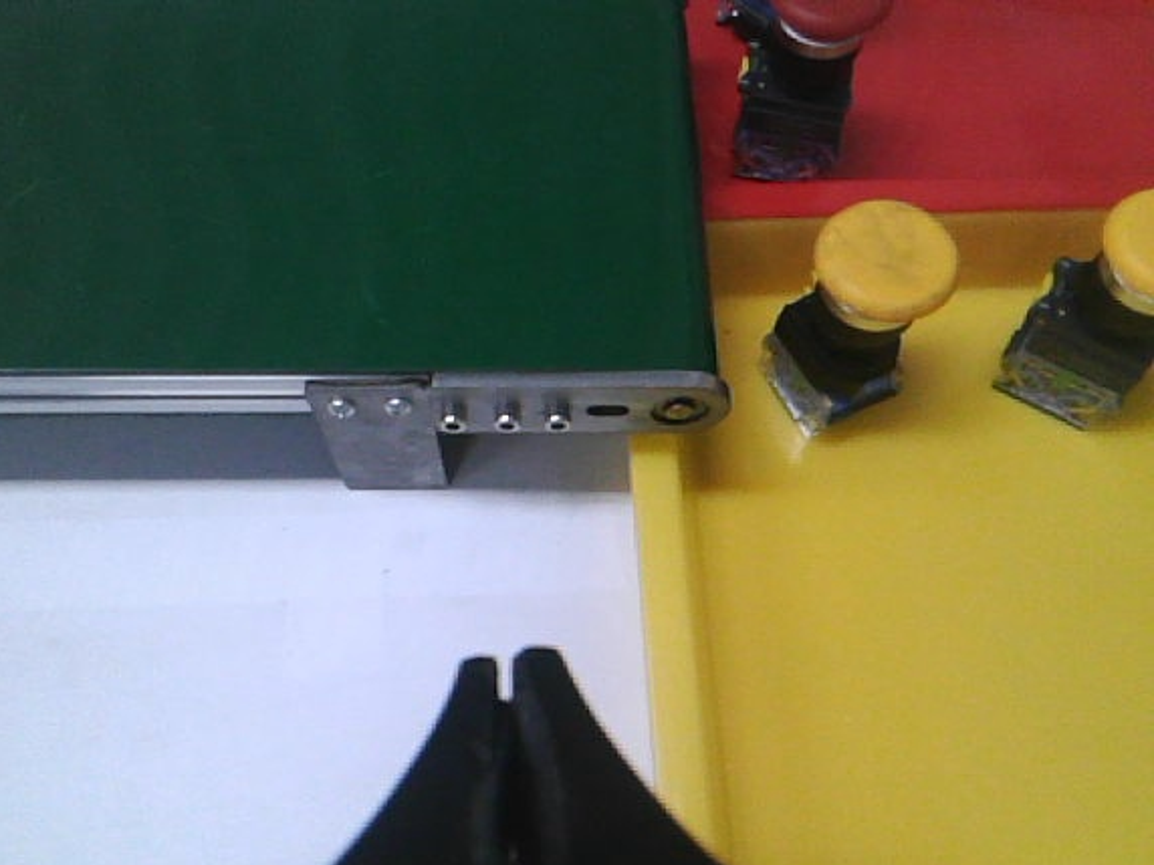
- Which way should a virtual pan shift the view, left or right, so that the yellow button at (882, 253) drifts toward the edge?
- left
- Suppose the yellow tray at (900, 603) gets bumped rightward in the photo. Does that move it toward the centre?
- no
- Would tapping the yellow button at (882, 253) from the right move it closer to the middle of the image?
- yes
- With pixel columns counted from the left edge, is the yellow tray at (900, 603)'s column minus the centre column negative or positive?
- positive
